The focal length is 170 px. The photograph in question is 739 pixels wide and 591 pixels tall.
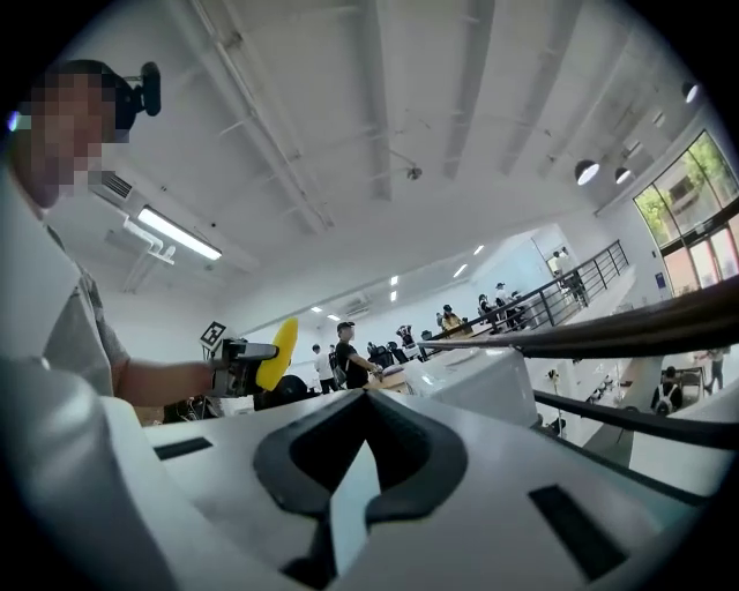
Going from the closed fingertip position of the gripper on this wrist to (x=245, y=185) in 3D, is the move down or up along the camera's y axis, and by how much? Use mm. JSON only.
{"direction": "up", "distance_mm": 1459}

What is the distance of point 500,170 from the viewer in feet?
8.942

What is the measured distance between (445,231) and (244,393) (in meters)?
3.101

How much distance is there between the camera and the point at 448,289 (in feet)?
17.122

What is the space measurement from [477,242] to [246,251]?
3906 mm

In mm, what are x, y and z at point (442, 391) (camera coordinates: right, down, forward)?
(169, 213, 360)

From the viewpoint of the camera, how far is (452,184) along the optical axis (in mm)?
2871

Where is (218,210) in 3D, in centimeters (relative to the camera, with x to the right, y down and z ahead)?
(-197.7, -117.0, 172.3)

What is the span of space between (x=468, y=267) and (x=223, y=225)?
6.028 meters

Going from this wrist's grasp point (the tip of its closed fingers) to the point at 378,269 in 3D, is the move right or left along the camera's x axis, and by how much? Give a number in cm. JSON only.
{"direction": "right", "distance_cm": 13.6}

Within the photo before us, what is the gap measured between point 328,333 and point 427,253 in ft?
12.318

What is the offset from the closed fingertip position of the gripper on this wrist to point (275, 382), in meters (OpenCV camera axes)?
(-0.176, 0.108, 0.191)

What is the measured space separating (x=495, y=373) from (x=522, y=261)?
19.335ft

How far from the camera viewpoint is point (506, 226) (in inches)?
101.98

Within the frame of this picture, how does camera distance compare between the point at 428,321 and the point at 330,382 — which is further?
the point at 428,321

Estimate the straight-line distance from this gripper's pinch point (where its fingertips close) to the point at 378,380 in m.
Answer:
2.115

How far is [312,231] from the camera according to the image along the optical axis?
290.3 cm

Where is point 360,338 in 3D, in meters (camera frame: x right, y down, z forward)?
(-0.261, 1.172, 5.139)

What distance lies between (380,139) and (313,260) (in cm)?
204.4

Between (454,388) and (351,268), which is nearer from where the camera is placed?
(454,388)

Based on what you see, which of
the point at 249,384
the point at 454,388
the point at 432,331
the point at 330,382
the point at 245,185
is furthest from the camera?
the point at 432,331

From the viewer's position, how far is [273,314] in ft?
8.698

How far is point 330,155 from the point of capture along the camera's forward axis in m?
1.834

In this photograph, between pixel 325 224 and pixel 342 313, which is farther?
pixel 342 313

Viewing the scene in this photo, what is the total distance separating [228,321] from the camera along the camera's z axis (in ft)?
9.029

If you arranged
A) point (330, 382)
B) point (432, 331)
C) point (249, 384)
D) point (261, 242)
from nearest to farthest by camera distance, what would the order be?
point (249, 384) → point (261, 242) → point (330, 382) → point (432, 331)

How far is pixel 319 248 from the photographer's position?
2.809 metres
